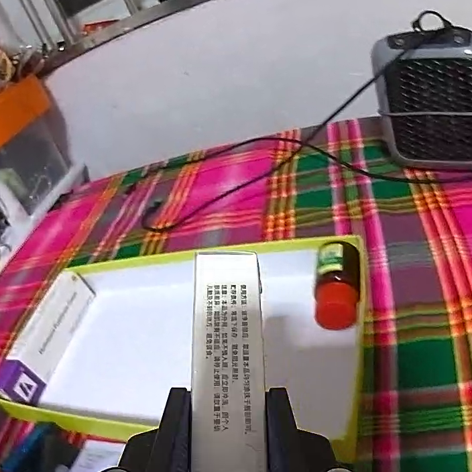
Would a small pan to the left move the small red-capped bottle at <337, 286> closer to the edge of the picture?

yes

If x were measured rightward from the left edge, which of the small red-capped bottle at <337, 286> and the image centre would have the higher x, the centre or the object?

the object

